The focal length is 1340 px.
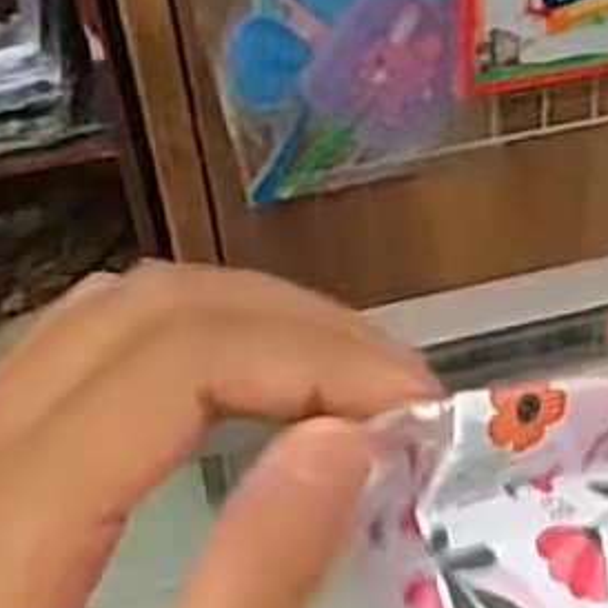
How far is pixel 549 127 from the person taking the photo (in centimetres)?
142.9

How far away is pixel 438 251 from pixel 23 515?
1335mm

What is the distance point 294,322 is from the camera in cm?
20.7

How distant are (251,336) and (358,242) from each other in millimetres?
1275

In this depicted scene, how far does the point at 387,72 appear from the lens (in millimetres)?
1329

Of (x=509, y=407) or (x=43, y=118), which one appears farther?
(x=43, y=118)

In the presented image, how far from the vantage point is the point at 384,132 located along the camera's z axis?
1.377 metres

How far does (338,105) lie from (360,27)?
0.091m

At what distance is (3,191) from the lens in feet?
5.396

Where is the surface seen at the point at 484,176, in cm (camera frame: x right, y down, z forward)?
(19.8, -14.0, 145.9)

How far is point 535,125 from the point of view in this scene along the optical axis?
4.665ft

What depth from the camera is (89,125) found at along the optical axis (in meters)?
1.381

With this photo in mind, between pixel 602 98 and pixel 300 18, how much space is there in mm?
356

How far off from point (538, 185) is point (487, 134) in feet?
0.346

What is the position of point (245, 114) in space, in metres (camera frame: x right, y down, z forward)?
(-0.058, -0.189, 1.344)

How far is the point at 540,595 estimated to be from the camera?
0.199 metres

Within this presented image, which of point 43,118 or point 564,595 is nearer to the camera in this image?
point 564,595

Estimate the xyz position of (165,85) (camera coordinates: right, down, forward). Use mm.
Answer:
(-134, -213, 1323)

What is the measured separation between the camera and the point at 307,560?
0.190 metres

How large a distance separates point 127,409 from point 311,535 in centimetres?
3.1
